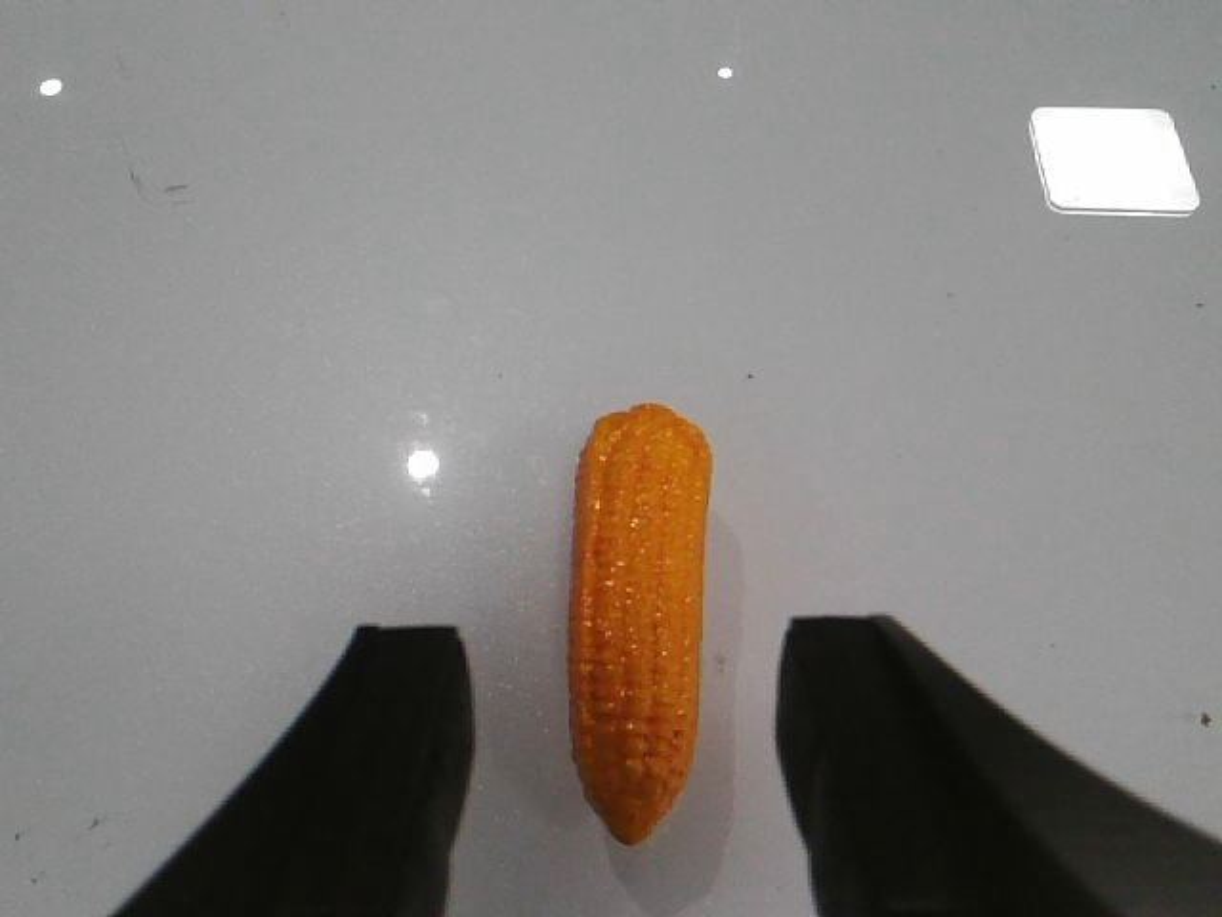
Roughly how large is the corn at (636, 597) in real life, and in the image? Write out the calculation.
Physical size ~ 13.4 cm
Edge pixels: (623, 843), (648, 404)
Size in pixels = sqrt((648 - 623)**2 + (843 - 404)**2) = 440 px
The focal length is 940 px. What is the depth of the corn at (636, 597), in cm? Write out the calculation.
Distance = focal length * physical size / size in pixels = 940 * 13.4 / 440 = 28.6 cm
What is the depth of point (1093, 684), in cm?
30.0
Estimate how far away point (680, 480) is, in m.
0.297
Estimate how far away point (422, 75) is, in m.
0.473
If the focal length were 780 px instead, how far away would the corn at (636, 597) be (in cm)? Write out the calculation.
Distance = focal length * physical size / size in pixels = 780 * 13.4 / 440 = 23.8 cm
